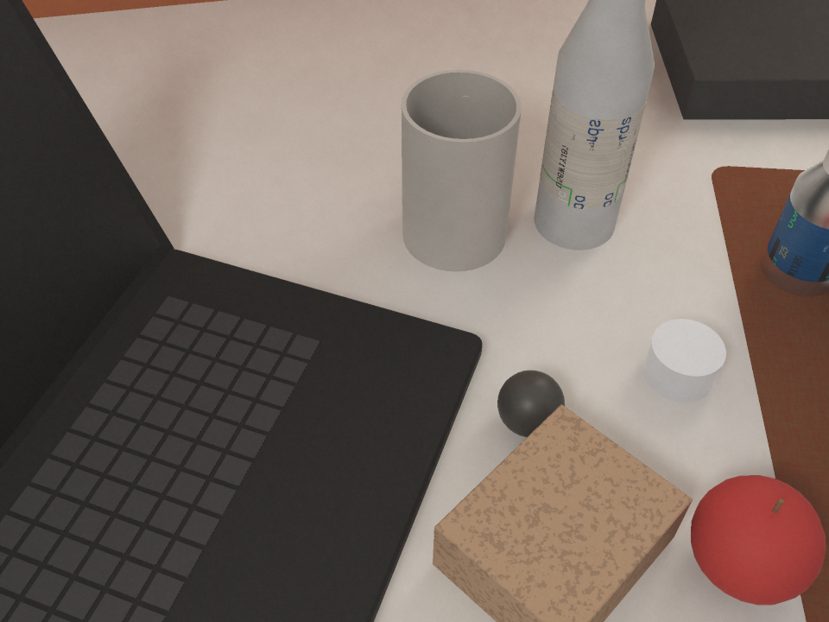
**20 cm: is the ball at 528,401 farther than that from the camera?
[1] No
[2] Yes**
2

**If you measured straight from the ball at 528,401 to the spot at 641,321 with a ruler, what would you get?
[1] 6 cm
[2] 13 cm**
2

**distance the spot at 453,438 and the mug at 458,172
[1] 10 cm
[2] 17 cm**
2

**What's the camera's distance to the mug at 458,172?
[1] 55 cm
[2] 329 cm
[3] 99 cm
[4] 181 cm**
1

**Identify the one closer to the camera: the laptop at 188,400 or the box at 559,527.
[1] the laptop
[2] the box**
2

